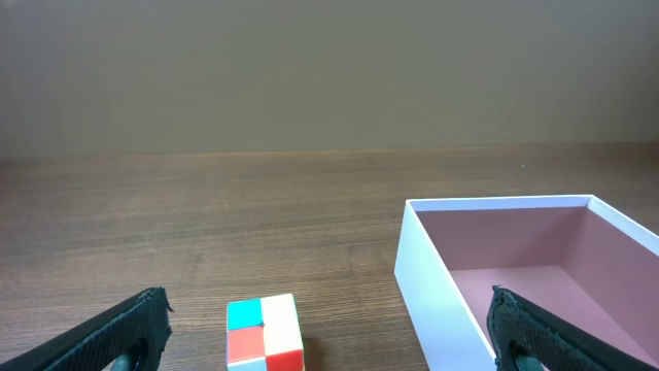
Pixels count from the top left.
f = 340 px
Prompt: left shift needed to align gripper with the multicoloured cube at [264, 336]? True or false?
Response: True.

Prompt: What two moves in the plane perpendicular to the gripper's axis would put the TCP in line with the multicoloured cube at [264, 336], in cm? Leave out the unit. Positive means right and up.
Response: (-4.4, -11.7)

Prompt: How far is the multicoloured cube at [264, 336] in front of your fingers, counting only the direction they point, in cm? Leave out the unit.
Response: 8.6

